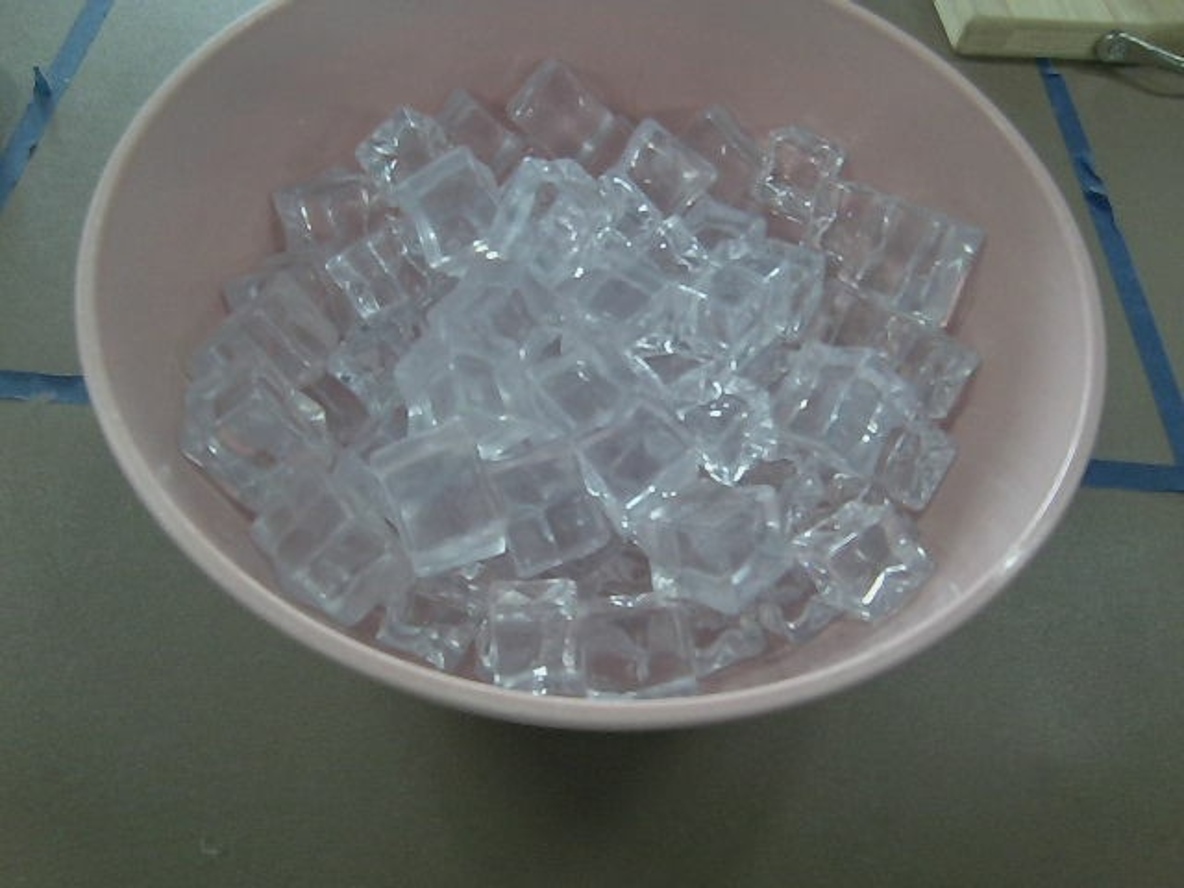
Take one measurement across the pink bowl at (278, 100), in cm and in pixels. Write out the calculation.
Actual size ≈ 19.7 cm
Edges: (84, 364), (1103, 364)
Size in the image = 1103 − 84 = 1019 px
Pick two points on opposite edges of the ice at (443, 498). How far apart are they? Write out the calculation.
Actual size ≈ 2.2 cm
Edges: (391, 518), (487, 483)
Size in the image = √((487 − 391)² + (518 − 483)²) = 102 px
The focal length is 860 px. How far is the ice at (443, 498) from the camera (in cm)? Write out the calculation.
Depth = focal length × actual size / size in the image = 860 × 2.2 / 102 = 18.5 cm
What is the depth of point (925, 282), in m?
0.217
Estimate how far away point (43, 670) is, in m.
0.217
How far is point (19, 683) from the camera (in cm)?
21.5
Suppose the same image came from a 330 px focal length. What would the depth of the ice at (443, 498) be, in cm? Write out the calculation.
Depth = focal length × actual size / size in the image = 330 × 2.2 / 102 = 7.1 cm
